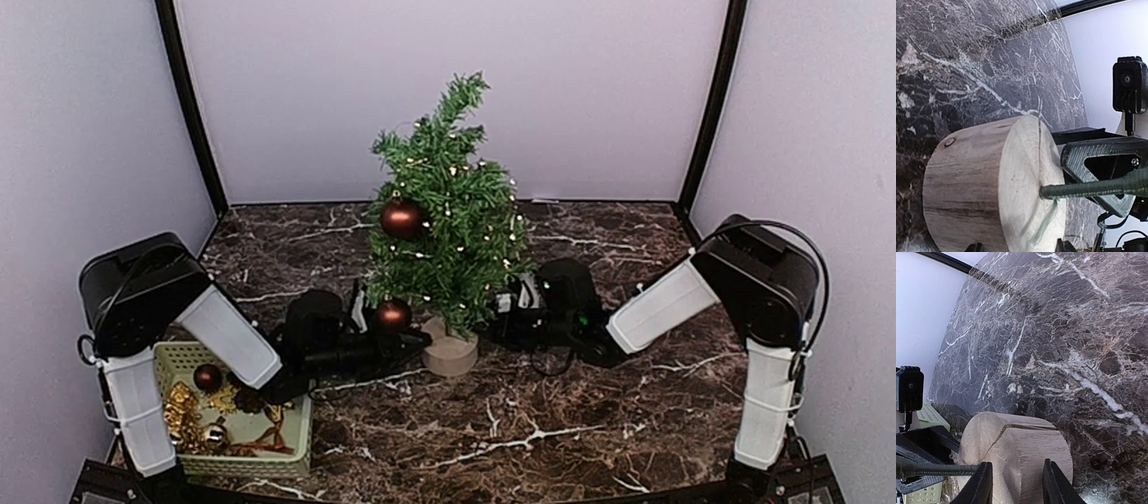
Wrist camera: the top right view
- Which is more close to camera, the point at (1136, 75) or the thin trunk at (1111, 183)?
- Should be the thin trunk at (1111, 183).
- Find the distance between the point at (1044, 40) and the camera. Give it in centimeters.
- The depth is 38.8 centimeters.
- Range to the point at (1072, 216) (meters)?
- It's 0.345 meters away.
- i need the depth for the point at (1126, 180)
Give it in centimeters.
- Around 10.5 centimeters.
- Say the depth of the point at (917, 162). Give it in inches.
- 4.3 inches.
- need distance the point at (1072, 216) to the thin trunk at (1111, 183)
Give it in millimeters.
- I get 266 millimeters.
